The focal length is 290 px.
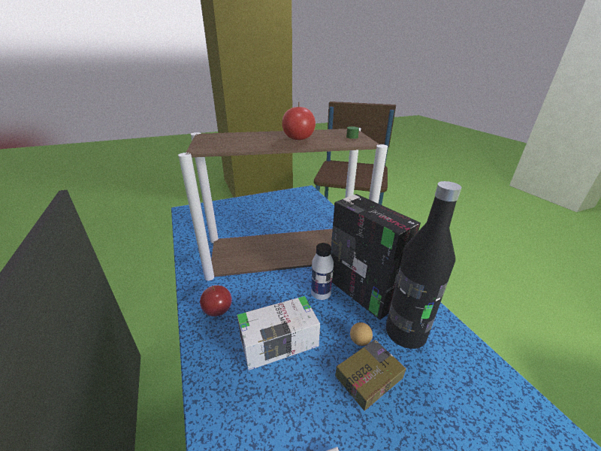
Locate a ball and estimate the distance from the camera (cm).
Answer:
(360, 334), 50.6 cm

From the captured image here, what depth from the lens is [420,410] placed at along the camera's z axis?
0.432 metres

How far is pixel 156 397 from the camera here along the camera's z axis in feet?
3.616

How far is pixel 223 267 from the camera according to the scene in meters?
0.703

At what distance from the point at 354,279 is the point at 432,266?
0.196 meters

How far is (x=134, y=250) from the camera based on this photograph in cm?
189.9

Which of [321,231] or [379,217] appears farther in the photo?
[321,231]

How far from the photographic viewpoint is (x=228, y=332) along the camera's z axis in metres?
0.548

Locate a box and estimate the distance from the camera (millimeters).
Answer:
(369,373), 451 millimeters

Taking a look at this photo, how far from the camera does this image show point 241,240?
80.4cm

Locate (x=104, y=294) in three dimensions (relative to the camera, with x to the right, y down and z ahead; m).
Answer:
(-0.657, 0.230, 0.968)

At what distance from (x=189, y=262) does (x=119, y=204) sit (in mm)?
2152

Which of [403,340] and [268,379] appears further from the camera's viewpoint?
[403,340]

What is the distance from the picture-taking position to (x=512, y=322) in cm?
142.0

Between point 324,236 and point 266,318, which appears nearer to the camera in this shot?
point 266,318

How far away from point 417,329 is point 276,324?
0.240m

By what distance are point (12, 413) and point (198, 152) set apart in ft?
1.707

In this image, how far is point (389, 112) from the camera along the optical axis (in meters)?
1.812

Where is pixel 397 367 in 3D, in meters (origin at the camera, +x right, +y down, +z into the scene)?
(0.153, 0.226, 0.460)

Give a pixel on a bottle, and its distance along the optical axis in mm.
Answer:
(322, 272), 583 mm
